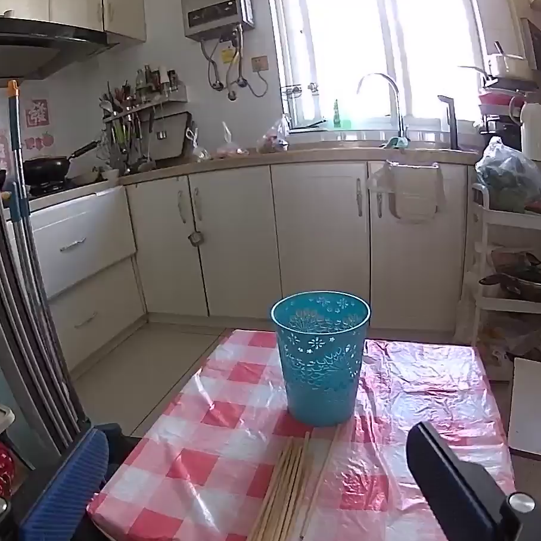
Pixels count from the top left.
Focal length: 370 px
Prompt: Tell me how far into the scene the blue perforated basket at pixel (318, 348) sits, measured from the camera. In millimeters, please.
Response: 431

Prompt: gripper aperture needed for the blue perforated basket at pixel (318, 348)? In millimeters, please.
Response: 104

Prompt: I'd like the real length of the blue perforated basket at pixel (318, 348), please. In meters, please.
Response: 0.195

